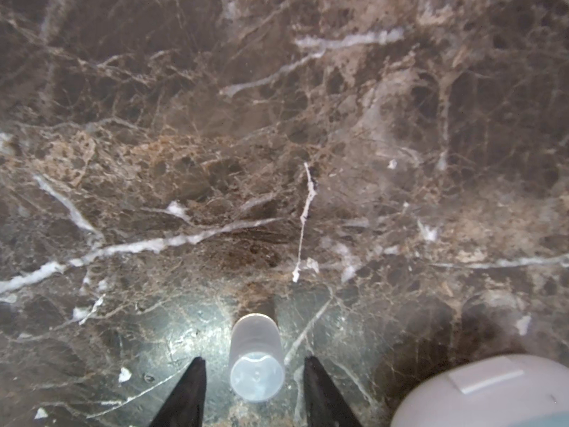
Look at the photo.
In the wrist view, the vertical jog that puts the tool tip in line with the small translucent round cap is 7 millimeters down.
